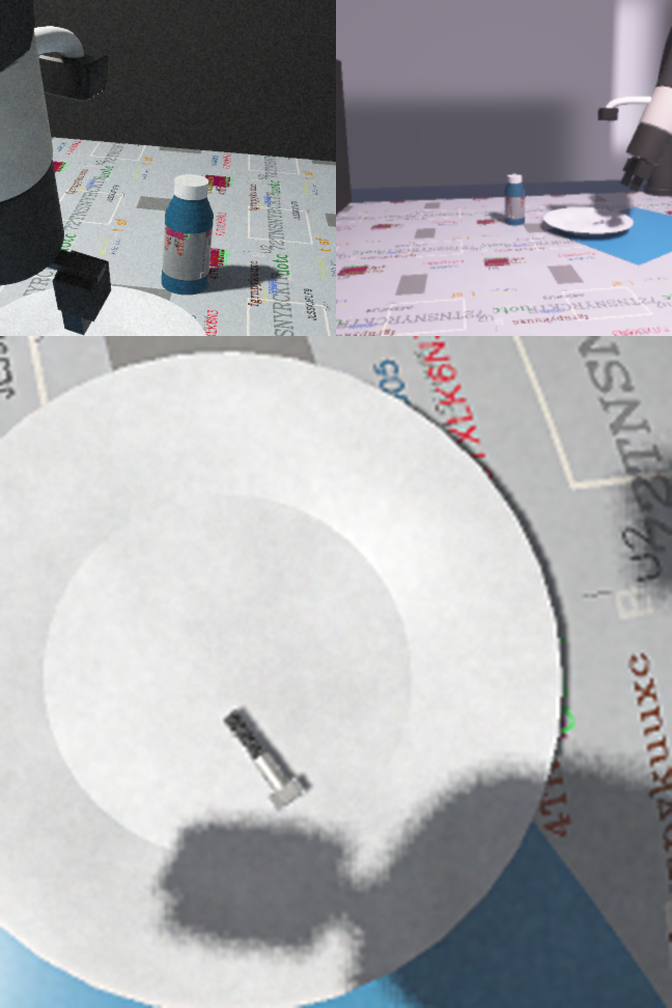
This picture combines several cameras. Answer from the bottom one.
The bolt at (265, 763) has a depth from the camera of 8.0 in.
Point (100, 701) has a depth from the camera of 8.1 in.
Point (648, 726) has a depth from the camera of 9.2 in.
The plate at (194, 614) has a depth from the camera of 8.4 in.
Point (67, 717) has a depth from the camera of 8.0 in.
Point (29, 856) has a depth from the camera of 7.4 in.
